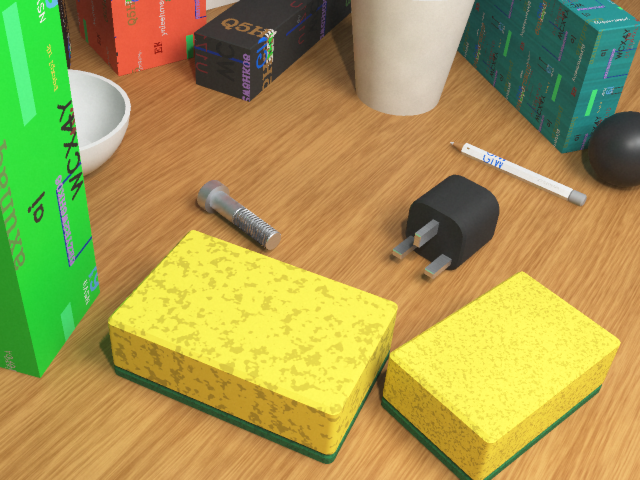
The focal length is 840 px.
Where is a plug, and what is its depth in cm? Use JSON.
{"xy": [449, 224], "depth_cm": 45.5}
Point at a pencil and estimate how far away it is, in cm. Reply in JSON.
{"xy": [521, 173], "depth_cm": 54.1}
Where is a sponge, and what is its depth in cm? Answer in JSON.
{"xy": [497, 376], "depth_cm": 36.9}
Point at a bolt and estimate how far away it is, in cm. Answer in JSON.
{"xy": [236, 214], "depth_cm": 48.1}
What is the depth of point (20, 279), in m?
0.359
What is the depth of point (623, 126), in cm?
51.9
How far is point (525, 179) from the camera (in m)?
0.540
